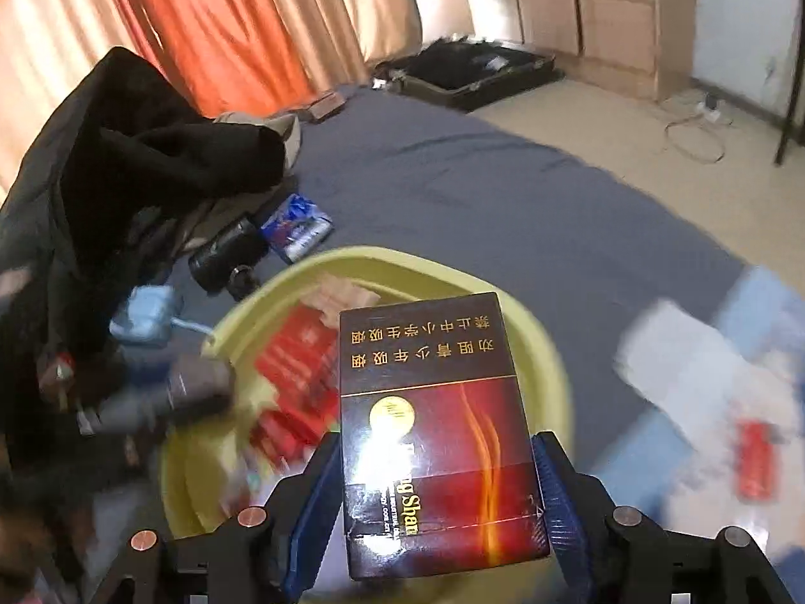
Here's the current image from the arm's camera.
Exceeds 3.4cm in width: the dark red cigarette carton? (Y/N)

Y

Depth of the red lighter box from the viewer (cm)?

Somewhere near 15.7cm.

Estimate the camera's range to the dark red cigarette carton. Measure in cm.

11.1cm or so.

